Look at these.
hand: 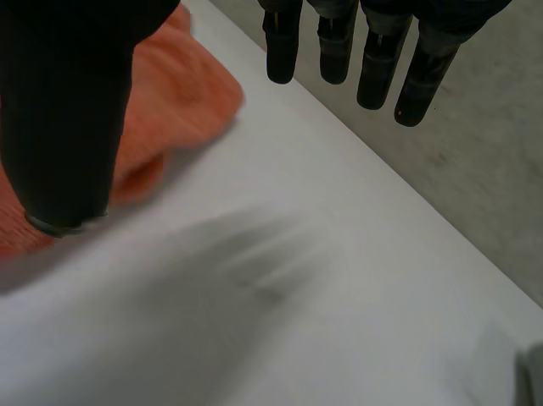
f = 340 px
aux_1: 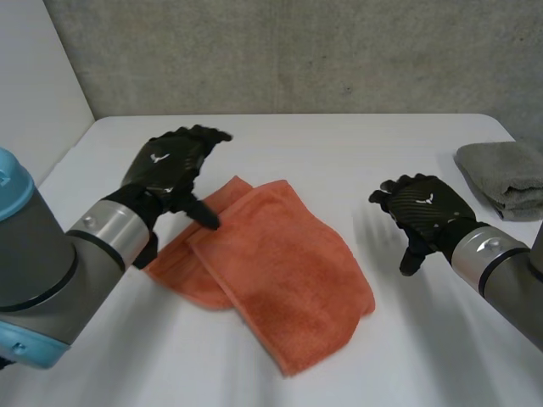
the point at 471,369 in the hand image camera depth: 31 centimeters
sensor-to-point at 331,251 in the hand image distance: 33 centimeters
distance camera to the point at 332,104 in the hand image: 72 centimeters
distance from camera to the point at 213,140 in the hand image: 36 centimeters
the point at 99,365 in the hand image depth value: 16 centimeters
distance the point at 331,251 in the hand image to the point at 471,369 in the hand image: 17 centimeters
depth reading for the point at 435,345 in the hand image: 31 centimeters
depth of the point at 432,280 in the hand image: 40 centimeters
